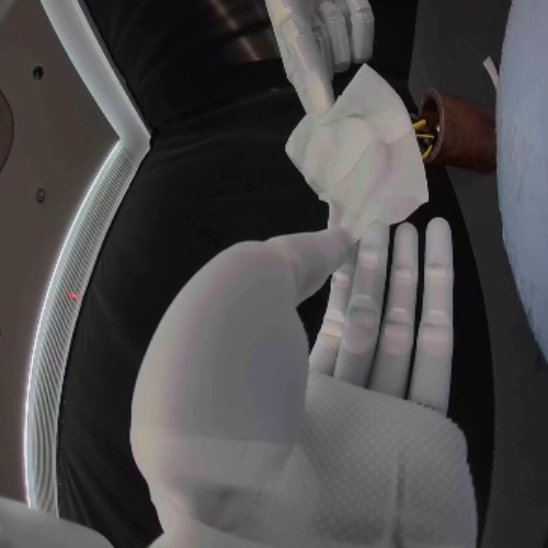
the spot at 154,322 camera distance = 753mm
the spot at 227,139/the spot at 174,257 farther from lens = the spot at 227,139
distance camera to the spot at 225,145 = 955mm
the spot at 215,59 z-depth = 863mm
